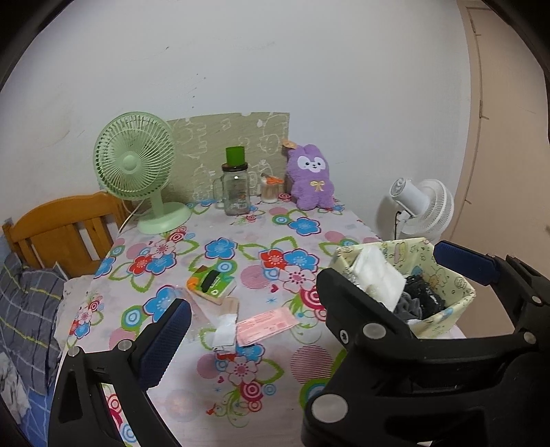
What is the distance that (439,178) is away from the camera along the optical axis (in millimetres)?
870

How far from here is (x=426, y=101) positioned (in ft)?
2.029

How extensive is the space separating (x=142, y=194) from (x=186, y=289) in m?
0.268

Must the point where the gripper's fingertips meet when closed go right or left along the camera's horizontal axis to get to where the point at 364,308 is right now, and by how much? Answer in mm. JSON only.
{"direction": "right", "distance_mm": 29}

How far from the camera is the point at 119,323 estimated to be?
0.267m

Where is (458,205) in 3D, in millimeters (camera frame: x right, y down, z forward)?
(1066, -207, 897)

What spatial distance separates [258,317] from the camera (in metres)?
0.300

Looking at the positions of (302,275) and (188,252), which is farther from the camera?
(188,252)

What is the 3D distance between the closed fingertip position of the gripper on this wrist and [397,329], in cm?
8.8

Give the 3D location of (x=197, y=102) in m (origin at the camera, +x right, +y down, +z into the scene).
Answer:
(-0.238, -0.414, 0.503)

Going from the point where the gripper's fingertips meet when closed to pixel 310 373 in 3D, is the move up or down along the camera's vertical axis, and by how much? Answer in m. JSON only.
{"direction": "down", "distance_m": 0.136}

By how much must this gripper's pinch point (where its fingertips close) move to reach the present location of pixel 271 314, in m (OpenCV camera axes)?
(-0.008, 0.077, 0.175)

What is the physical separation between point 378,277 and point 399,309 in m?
0.063

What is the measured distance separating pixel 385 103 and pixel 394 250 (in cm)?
66.7

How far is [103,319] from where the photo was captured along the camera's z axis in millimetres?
264

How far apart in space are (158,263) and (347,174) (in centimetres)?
70.0

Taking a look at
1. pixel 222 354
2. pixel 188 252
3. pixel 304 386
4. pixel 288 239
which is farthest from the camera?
pixel 288 239

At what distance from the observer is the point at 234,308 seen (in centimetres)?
29.6

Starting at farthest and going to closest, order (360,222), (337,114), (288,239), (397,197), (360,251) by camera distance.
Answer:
(397,197), (337,114), (360,222), (288,239), (360,251)

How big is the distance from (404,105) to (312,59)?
17.09 inches

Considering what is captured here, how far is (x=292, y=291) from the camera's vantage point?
1.163 ft

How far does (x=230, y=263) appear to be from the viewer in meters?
0.413

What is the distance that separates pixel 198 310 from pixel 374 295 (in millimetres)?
265

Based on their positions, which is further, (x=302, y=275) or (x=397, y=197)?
(x=397, y=197)

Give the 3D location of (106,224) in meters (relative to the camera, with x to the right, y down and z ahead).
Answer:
(-0.640, -0.062, 0.601)

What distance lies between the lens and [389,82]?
56.3 cm

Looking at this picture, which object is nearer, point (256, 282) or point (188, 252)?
point (256, 282)
